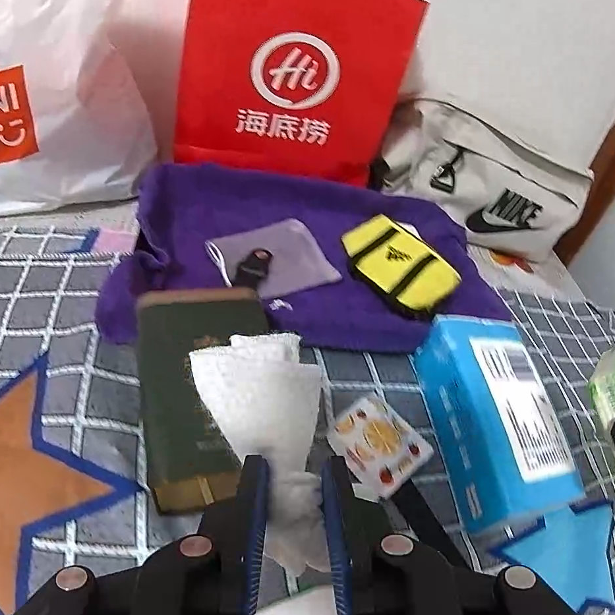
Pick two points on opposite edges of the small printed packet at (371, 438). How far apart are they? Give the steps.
True size ≈ 6.4 cm
Edge pixels: (346, 411), (408, 477)
Apparent size = √((408 − 346)² + (477 − 411)²) = 91 px
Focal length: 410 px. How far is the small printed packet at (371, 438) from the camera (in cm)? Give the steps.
Distance = focal length × true size / apparent size = 410 × 6.4 / 91 = 28.8 cm
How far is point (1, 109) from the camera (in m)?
0.220
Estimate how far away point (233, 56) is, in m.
0.303
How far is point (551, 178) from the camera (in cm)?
44.2
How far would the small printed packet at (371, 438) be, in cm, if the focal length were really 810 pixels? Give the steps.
Distance = focal length × true size / apparent size = 810 × 6.4 / 91 = 57.0 cm
